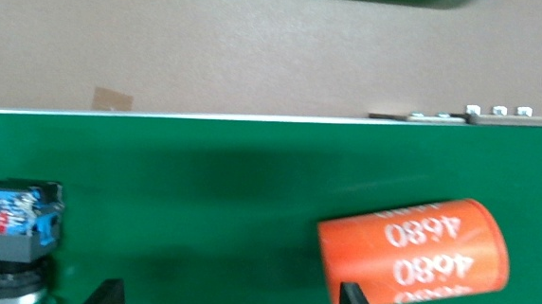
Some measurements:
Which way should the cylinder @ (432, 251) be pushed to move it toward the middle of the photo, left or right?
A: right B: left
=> B
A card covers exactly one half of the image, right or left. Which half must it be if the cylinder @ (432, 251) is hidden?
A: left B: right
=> B
